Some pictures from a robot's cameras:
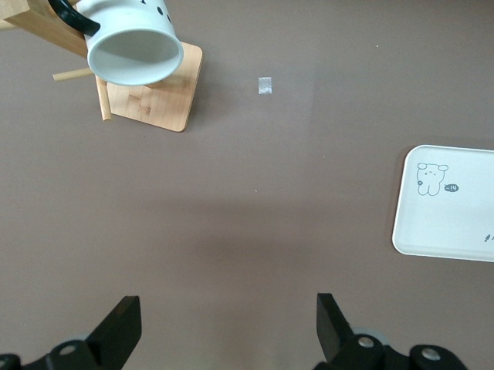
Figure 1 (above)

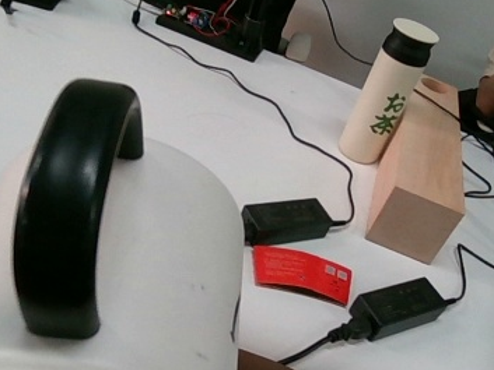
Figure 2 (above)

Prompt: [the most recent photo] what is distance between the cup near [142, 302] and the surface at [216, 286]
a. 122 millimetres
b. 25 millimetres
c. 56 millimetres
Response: b

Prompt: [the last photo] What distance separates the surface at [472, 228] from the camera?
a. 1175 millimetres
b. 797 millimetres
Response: b

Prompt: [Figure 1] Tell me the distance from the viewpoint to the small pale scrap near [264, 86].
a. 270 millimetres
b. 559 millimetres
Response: b

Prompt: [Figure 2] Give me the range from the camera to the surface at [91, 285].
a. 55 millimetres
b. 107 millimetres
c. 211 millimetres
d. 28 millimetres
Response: b

